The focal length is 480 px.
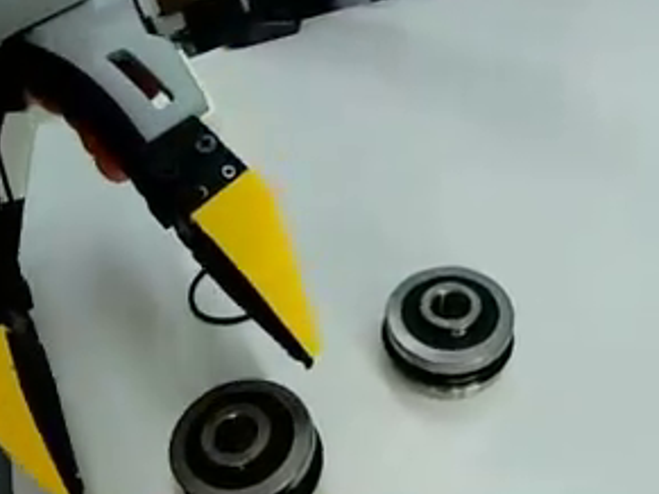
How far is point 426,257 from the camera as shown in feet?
0.647

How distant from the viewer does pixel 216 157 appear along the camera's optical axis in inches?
4.84

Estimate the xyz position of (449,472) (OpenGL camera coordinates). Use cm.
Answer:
(3.7, -6.4, -12.6)

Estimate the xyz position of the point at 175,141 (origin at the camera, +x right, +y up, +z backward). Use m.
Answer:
(-0.040, 0.028, -0.119)

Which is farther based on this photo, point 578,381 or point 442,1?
point 442,1

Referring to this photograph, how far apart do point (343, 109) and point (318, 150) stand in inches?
2.34

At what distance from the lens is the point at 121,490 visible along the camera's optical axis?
0.130 m

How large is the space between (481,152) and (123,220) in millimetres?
207

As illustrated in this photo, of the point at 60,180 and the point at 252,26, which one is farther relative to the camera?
the point at 252,26

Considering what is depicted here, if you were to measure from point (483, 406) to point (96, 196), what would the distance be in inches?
10.54

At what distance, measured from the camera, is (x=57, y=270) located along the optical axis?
0.231 m

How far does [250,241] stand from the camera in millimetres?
119

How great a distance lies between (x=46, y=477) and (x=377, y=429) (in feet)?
0.314

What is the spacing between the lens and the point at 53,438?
94 mm

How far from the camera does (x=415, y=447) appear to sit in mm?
134

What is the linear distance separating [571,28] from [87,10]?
495 mm

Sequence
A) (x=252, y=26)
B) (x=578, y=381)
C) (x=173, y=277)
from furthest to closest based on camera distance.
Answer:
1. (x=252, y=26)
2. (x=173, y=277)
3. (x=578, y=381)

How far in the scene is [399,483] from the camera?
0.125 metres

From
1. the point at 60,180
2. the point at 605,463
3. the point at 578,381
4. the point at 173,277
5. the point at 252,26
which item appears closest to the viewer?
the point at 605,463

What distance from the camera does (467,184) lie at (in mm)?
233

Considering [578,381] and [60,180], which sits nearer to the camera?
[578,381]

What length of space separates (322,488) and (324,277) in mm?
90

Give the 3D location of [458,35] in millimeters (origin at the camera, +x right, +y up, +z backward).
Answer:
(136, 210, -437)
